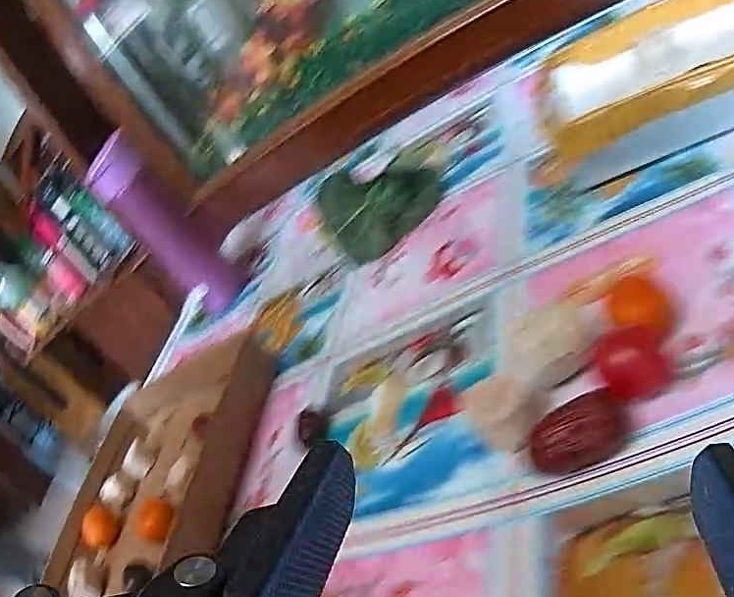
pixel <123, 521> camera range = 0.457 m
direct distance pixel <602, 541>–pixel <235, 561> = 0.157 m
pixel <235, 561> vs pixel <602, 541> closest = pixel <235, 561>
camera range to pixel <597, 227> = 0.325 m
